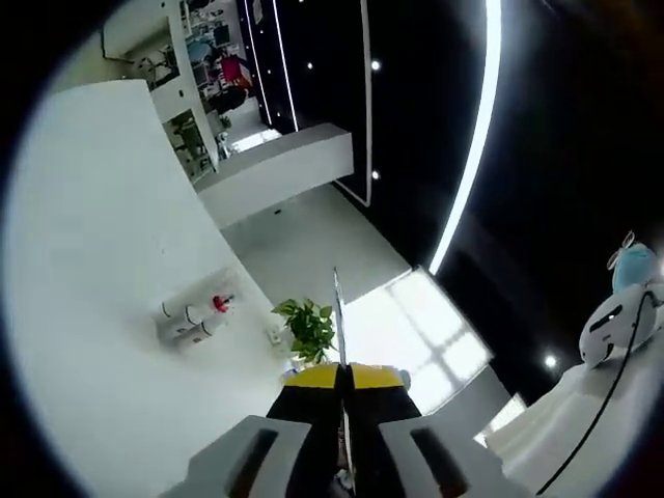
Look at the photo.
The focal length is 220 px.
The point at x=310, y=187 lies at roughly 2.95 meters from the camera.
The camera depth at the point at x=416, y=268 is 3.04 meters.
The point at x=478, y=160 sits 1.29 meters from the camera.
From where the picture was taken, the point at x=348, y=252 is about 3.18 meters away.
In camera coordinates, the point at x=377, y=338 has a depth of 2.53 meters.
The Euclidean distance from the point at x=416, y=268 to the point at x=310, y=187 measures 1.90 meters.
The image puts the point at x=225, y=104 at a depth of 2.53 meters.
